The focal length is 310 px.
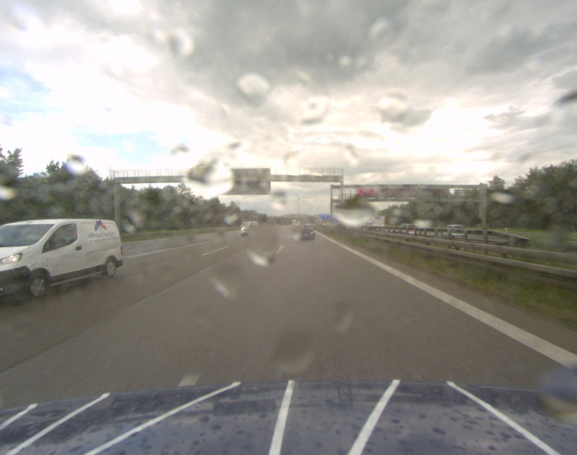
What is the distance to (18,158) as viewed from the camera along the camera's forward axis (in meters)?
34.8

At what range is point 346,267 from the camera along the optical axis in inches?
426

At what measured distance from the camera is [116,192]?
49.6 metres

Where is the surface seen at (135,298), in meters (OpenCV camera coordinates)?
(-3.56, 1.66, 7.24)

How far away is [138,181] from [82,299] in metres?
37.5

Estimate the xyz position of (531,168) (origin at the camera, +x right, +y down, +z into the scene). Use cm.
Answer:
(5971, -1459, 7522)

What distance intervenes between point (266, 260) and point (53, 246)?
25.8ft

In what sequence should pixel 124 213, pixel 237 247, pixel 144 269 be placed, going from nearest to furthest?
1. pixel 144 269
2. pixel 237 247
3. pixel 124 213

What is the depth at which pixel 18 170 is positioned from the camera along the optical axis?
33.7m

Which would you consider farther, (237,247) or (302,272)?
(237,247)

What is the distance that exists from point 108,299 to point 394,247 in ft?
34.6

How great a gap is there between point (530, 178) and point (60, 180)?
90025 mm

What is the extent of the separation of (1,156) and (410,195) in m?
57.1

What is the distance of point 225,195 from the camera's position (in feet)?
136

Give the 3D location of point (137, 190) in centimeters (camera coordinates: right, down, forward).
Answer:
(-3724, -910, 7679)

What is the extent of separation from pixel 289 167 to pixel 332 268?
30.7 metres

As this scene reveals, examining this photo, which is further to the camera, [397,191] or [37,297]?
[397,191]

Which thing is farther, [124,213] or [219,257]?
[124,213]

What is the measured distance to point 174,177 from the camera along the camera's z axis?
40.7m

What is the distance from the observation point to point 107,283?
30.6 ft

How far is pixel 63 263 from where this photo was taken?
764 centimetres

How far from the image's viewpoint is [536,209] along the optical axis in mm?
62245

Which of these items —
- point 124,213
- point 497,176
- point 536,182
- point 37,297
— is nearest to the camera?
point 37,297
